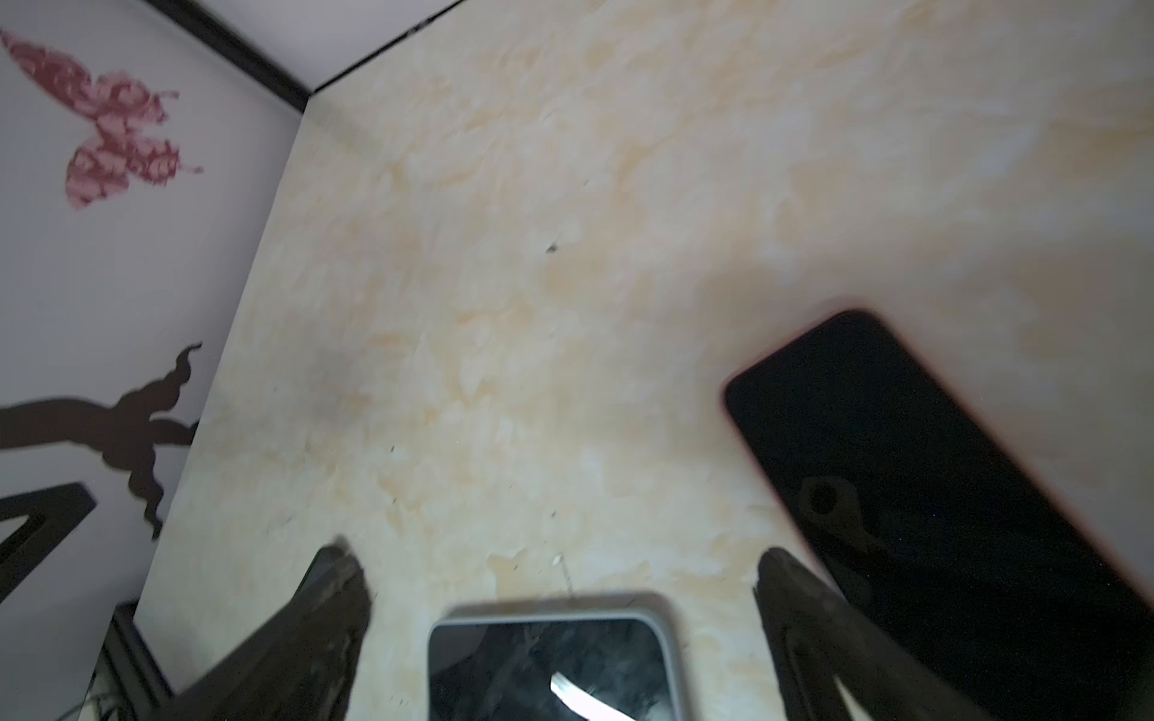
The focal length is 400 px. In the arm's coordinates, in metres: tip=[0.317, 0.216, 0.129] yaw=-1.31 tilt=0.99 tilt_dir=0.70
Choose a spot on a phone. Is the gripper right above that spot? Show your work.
Phone: at (583, 664)
Going straight down, the gripper lands at: (694, 546)
Offset right in the picture ≈ -0.055 m
Offset up in the picture ≈ -0.047 m
Picture right, in the arm's axes = (cos(yaw), sin(yaw)) = (cos(-1.31), sin(-1.31)) = (0.258, -0.966)
Picture up, in the arm's axes = (-sin(yaw), cos(yaw)) = (0.966, 0.258)
Move = offset right × picture right + offset up × picture up = -0.055 × (0.258, -0.966) + (-0.047) × (0.966, 0.258) = (-0.060, 0.041) m
Goal = tip + move = (0.317, 0.216) + (-0.060, 0.041) = (0.257, 0.257) m
Distance to move = √((-0.060)² + 0.041²) = 0.073 m
Lined up (within 0.02 m)? 0.073 ≥ 0.02, so no
